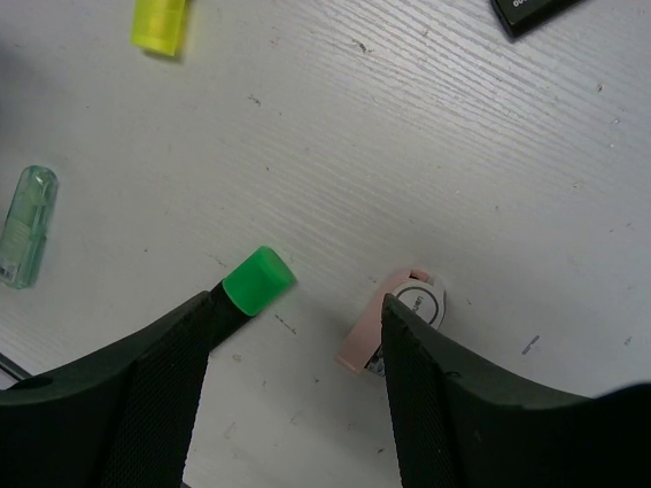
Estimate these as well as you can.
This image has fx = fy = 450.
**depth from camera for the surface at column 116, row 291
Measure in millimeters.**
Roughly 287 millimeters.

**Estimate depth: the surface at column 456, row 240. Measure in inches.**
I'd say 9.0 inches.

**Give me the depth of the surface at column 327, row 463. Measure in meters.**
Approximately 0.272 meters.

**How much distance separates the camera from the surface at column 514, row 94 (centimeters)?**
Maybe 21.2 centimeters.

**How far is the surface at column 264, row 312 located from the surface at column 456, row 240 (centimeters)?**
~11.6 centimeters

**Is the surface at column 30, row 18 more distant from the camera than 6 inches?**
yes

